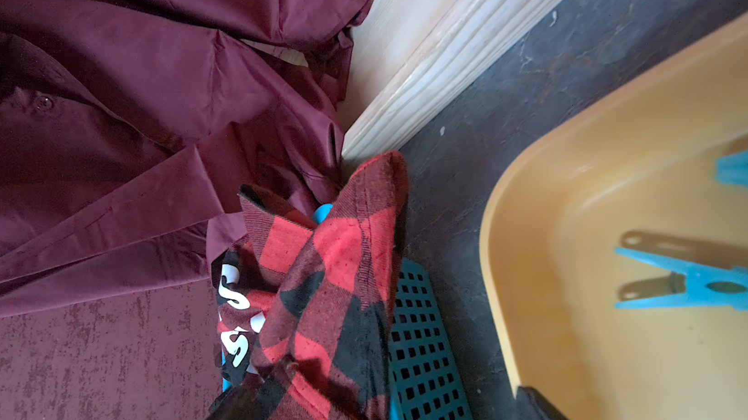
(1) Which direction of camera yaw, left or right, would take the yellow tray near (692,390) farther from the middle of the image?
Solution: left
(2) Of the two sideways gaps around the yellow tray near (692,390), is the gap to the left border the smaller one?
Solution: no
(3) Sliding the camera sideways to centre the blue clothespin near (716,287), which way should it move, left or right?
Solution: right
